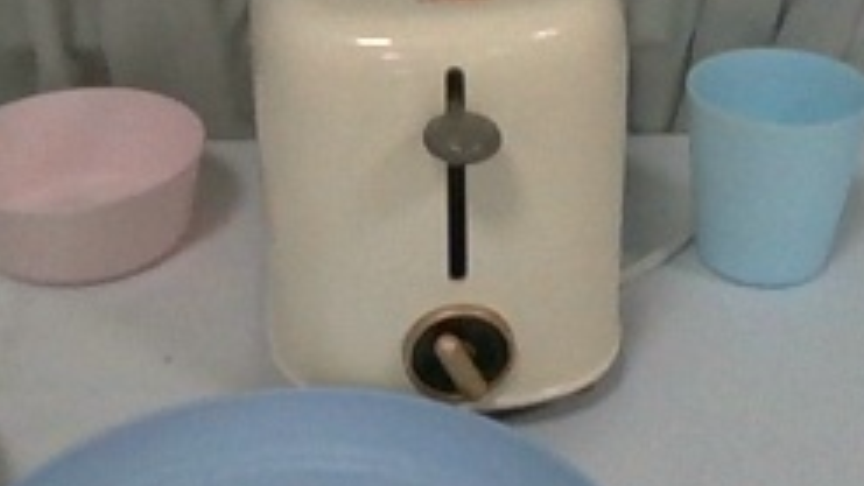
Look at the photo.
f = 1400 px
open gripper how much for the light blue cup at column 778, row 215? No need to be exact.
Approx. 6 centimeters.
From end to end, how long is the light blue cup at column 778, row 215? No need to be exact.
Approx. 10 centimeters.
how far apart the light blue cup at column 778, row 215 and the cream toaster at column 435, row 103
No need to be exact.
Approx. 20 centimeters.
